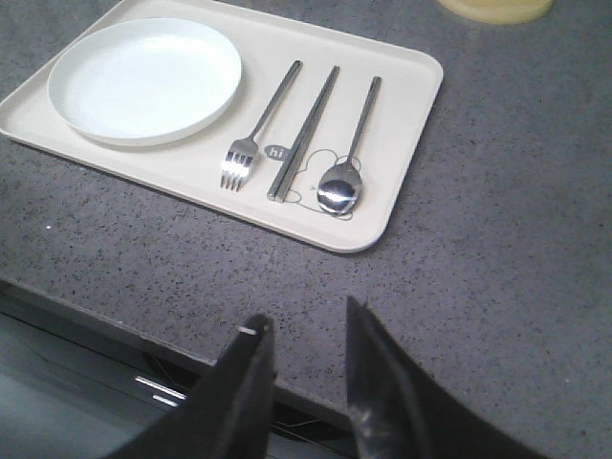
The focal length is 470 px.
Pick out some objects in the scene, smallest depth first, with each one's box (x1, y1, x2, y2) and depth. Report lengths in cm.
1. metal spoon: [317, 76, 382, 216]; 39.5 cm
2. metal chopsticks: [267, 66, 339, 203]; 39.9 cm
3. metal fork: [220, 60, 302, 191]; 40.9 cm
4. white plate: [48, 18, 241, 146]; 48.0 cm
5. beige tray: [0, 0, 443, 252]; 52.2 cm

